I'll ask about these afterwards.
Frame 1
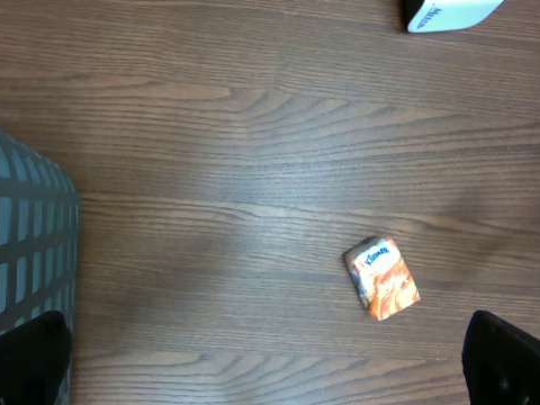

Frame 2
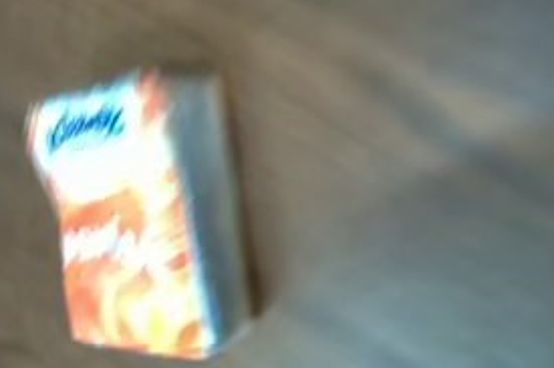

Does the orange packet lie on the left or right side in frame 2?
Left.
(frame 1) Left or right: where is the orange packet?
Right.
